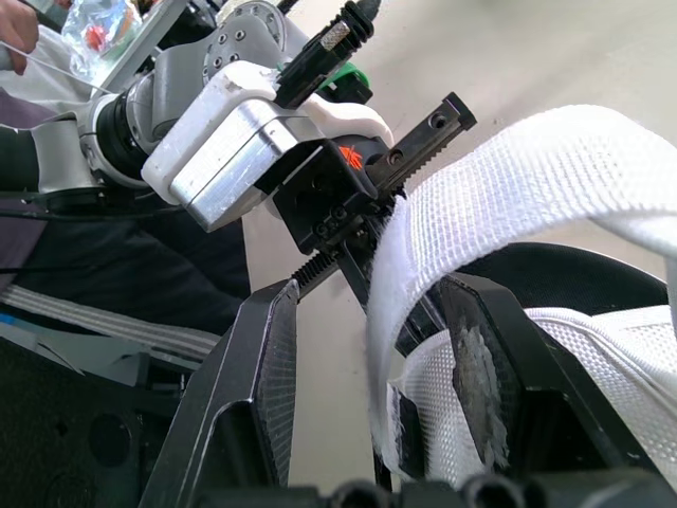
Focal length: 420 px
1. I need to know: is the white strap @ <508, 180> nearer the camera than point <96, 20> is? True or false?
True
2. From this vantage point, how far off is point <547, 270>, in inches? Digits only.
6.1
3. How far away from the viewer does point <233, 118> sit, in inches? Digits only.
4.3
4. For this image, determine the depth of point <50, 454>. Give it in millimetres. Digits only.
208
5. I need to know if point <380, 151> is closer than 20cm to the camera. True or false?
True
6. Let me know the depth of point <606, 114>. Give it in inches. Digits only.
2.9
